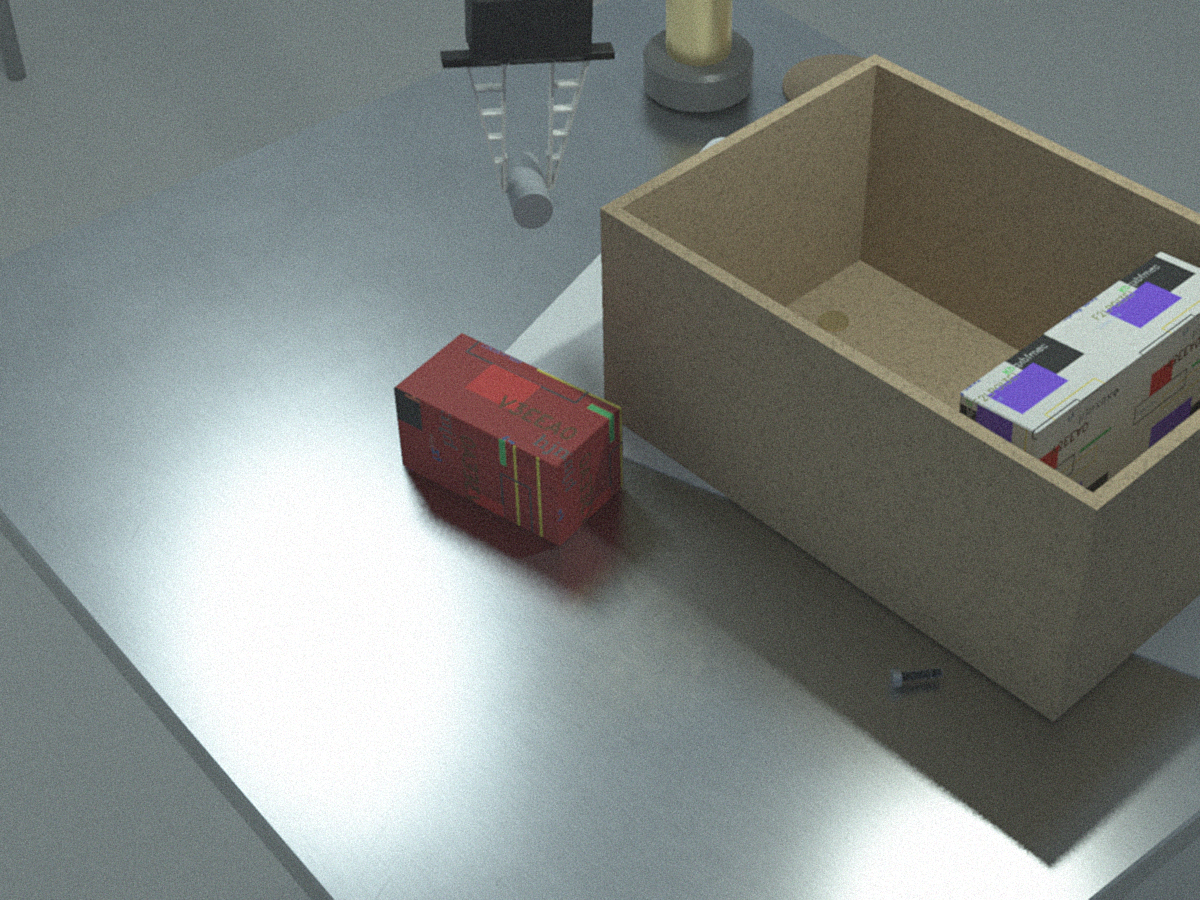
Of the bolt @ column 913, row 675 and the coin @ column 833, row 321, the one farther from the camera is the coin.
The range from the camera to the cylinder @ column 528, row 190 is 1.34 meters.
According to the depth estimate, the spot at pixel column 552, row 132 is 1.34 meters from the camera.
